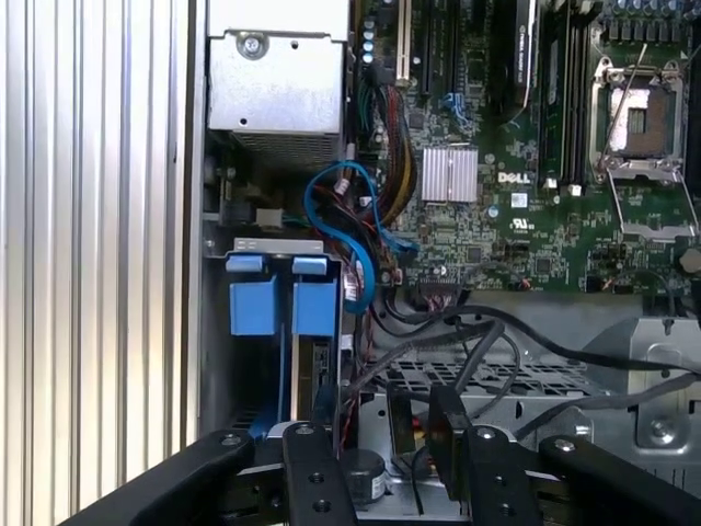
camera range gap the spot at pixel <491, 326> over the spot at pixel <263, 318>: 14.3 centimetres
nearest to cam (the spot at pixel <632, 172>|the spot at pixel <286, 409>): The spot at pixel <286, 409>
the spot at pixel <72, 260> camera range: 36.6 centimetres
the spot at pixel <677, 421> z-depth: 27.8 centimetres
real distance the spot at pixel <286, 409> to the spot at pixel <662, 462>: 24.5 centimetres
measured distance the spot at pixel <491, 326> to the spot at pixel <72, 260>: 35.8 centimetres
the spot at pixel <677, 421>–the spot at pixel <632, 172> distance: 18.7 centimetres
the spot at pixel <662, 462> camera range: 27.8 centimetres
